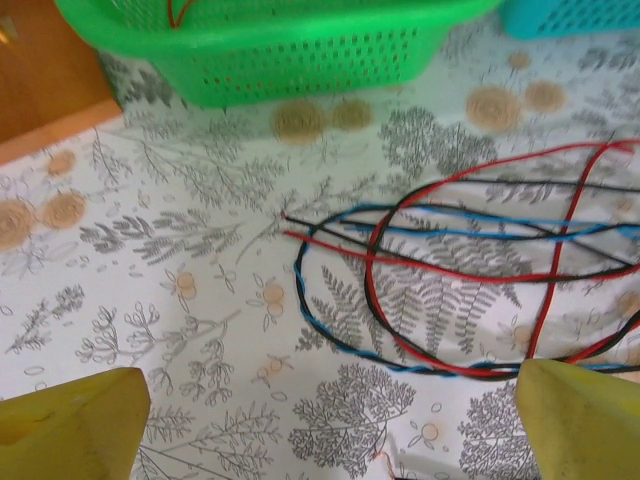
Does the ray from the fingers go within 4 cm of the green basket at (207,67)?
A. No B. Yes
A
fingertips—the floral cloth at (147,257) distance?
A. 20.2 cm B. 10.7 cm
A
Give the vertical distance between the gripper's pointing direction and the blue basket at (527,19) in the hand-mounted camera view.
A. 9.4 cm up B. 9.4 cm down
A
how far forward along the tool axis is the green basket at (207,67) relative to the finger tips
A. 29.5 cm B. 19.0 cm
B
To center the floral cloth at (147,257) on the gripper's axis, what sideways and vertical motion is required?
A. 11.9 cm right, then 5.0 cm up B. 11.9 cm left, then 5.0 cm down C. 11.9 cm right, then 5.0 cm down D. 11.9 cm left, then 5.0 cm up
B
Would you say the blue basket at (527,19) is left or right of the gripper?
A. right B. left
A
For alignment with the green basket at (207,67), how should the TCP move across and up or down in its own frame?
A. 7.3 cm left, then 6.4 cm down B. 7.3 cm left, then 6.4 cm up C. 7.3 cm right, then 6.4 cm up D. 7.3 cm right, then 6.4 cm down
B
